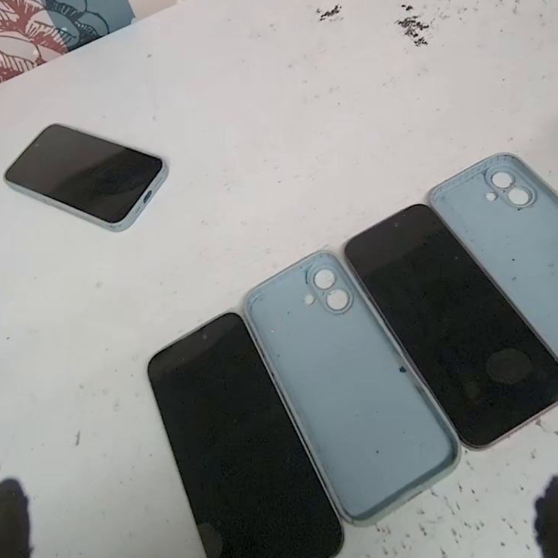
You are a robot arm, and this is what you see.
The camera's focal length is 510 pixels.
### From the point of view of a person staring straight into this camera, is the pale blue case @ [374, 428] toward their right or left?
left

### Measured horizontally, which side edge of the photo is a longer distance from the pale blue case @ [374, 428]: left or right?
left

